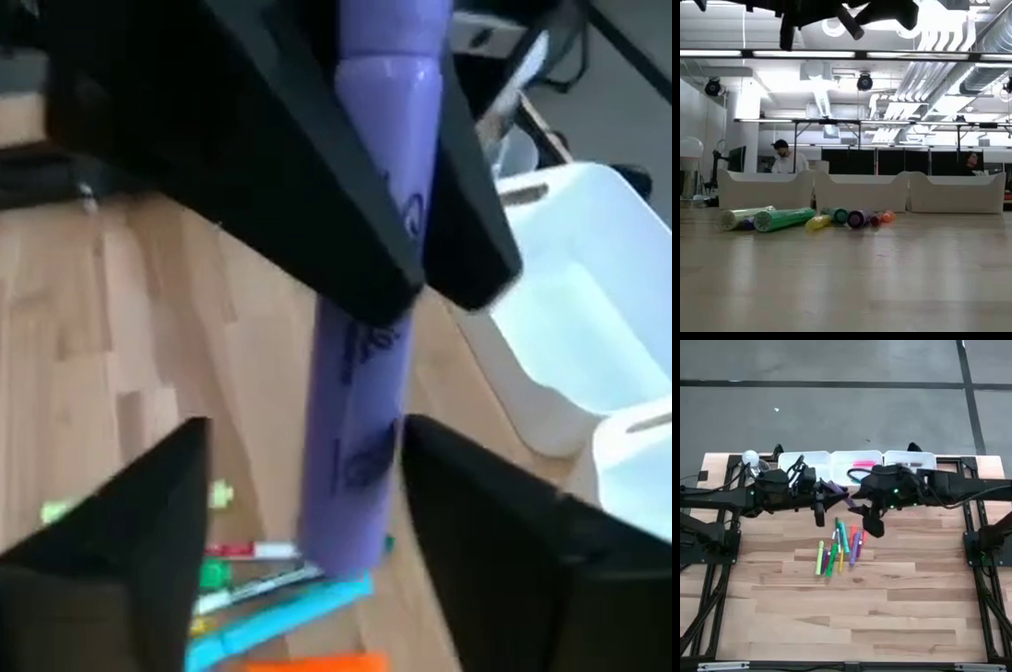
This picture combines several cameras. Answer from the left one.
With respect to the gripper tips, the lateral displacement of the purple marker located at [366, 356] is 0.3 inches to the right.
